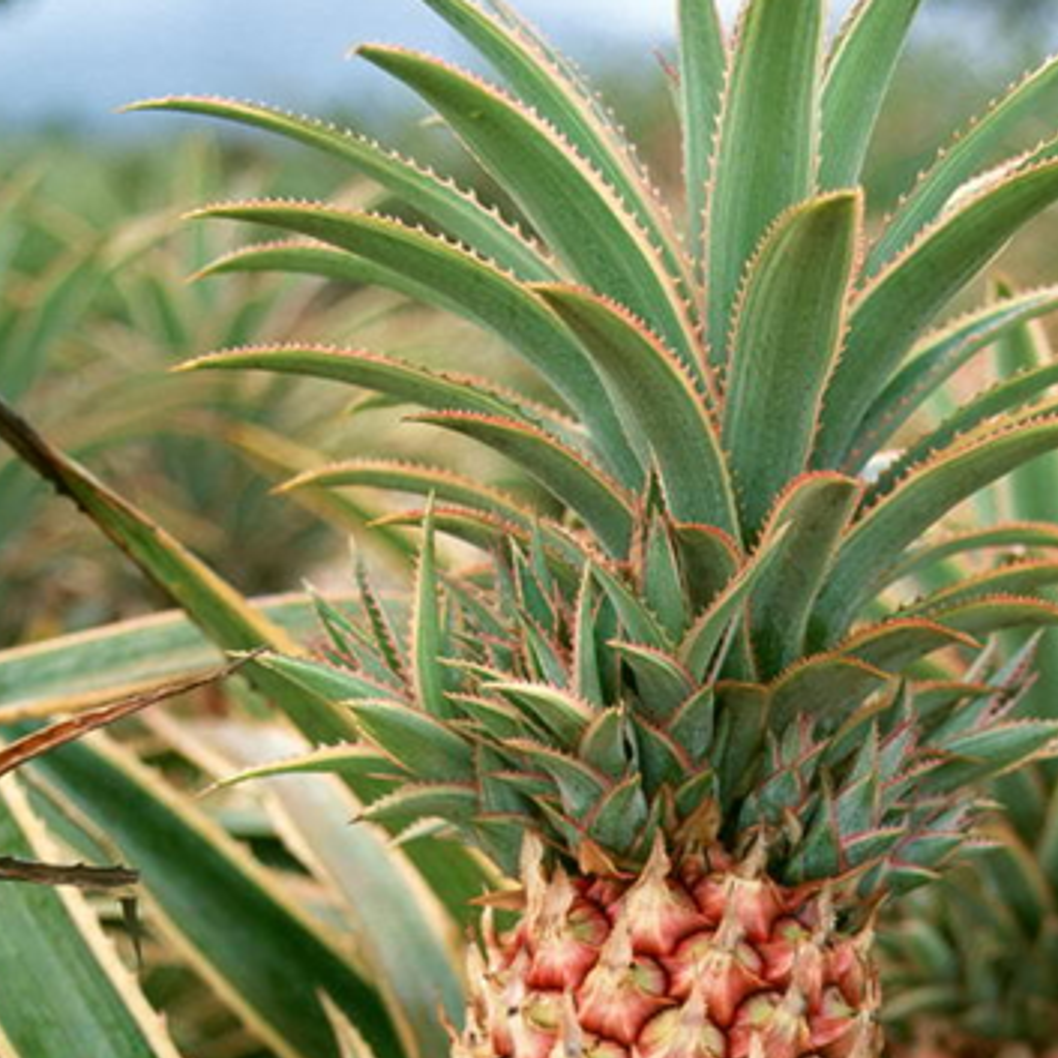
lens-to-pineapple leaf seen at [451, 292] distance (cm): 56.8
